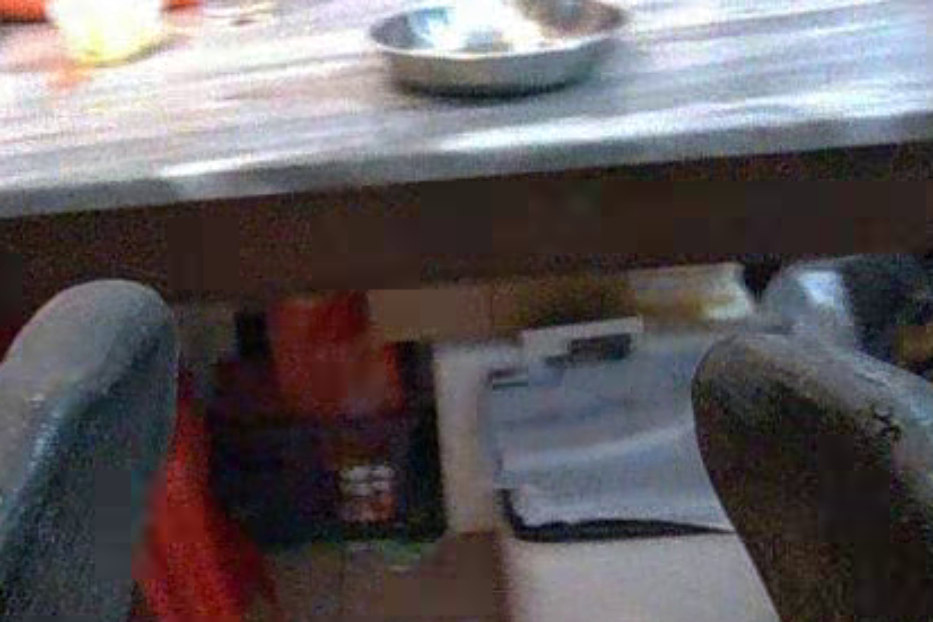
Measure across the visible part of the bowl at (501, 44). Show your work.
True size ≈ 14.2 cm
Opposite edges: (376, 44), (613, 44)
Size in pixels = 613 − 376 = 237 px
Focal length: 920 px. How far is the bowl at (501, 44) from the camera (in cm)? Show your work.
Depth = focal length × true size / size in pixels = 920 × 14.2 / 237 = 55.1 cm
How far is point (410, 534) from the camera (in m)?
1.212
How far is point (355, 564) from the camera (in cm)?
118.4
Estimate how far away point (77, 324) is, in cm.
8.6
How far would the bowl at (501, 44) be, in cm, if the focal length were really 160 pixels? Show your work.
Depth = focal length × true size / size in pixels = 160 × 14.2 / 237 = 9.6 cm
